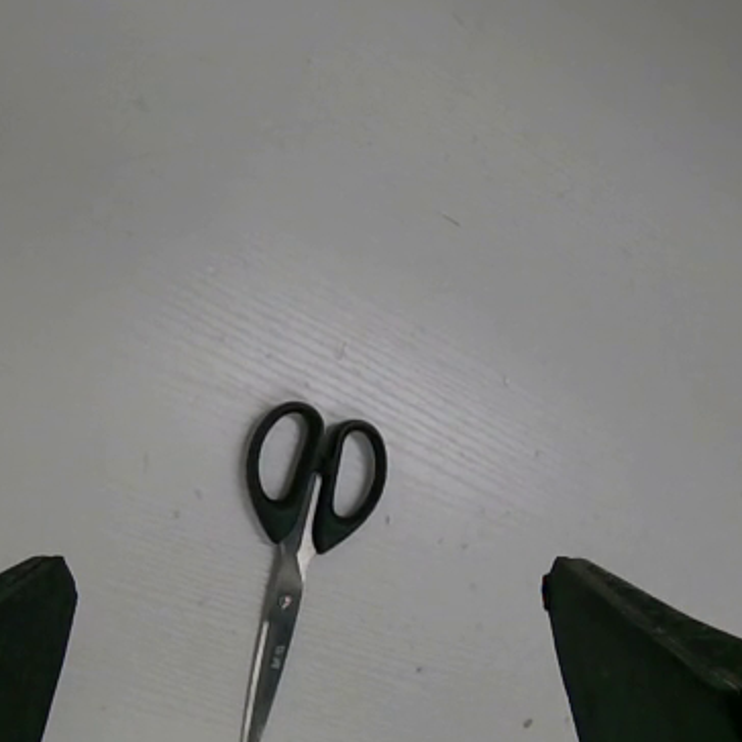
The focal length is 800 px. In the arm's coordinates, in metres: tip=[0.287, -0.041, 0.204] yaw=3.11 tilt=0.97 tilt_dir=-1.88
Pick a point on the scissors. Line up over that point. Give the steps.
Scissors: at (304, 531)
Where the gripper would land: (148, 539)
Offset right in the picture ≈ 0.068 m
Offset up in the picture ≈ 0.002 m
Picture right, in the arm's axes = (cos(yaw), sin(yaw)) = (cos(3.11), sin(3.11)) = (-1.000, 0.032)
Picture up, in the arm's axes = (-sin(yaw), cos(yaw)) = (-0.032, -1.000)
Move = offset right × picture right + offset up × picture up = 0.068 × (-1.000, 0.032) + 0.002 × (-0.032, -1.000) = (-0.068, 0.000) m
New position = tip + move = (0.287, -0.041) + (-0.068, 0.000) = (0.219, -0.041) m
Length of the move = √((-0.068)² + 0.000²) = 0.068 m
Lined up before the move (within 0.02 m)? 0.068 ≥ 0.02, so no
